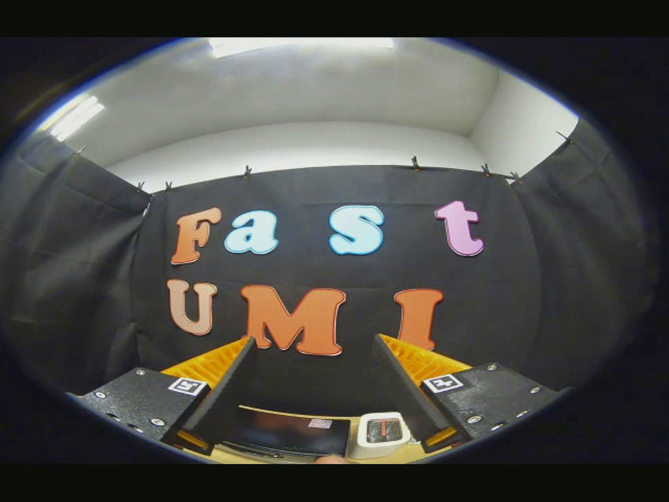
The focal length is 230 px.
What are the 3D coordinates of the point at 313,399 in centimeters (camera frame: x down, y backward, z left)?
(63.2, -68.0, 6.7)

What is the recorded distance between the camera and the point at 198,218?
0.983 metres

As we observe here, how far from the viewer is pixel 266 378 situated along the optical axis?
71.6 cm

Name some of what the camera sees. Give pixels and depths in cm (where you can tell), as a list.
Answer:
- white ceiling (310, 91): 171.7 cm
- dark flat-topped box (290, 436)

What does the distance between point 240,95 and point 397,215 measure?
2122 millimetres

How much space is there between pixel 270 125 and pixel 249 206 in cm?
182.8

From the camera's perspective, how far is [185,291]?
2.858 feet

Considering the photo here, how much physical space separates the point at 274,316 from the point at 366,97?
240.0cm

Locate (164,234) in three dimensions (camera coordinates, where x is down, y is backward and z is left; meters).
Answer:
(-0.116, -0.999, 0.928)

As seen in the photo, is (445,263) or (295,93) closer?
(445,263)

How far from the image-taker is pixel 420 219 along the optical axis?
0.881 metres

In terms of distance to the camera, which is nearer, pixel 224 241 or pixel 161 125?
pixel 224 241

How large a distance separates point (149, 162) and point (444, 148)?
354.9 centimetres

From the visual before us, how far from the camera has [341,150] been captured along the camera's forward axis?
2.027 m

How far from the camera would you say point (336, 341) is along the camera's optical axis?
2.458ft

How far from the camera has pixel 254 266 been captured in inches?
34.18

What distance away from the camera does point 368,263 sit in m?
0.834
